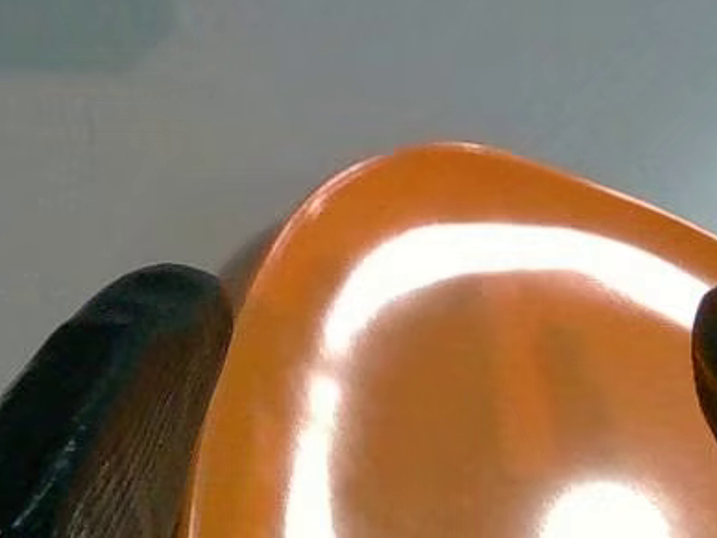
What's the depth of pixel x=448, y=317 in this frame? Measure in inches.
approx. 7.1 in
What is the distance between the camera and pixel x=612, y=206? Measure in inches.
approx. 8.3 in
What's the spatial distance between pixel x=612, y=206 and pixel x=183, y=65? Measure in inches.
approx. 5.1 in
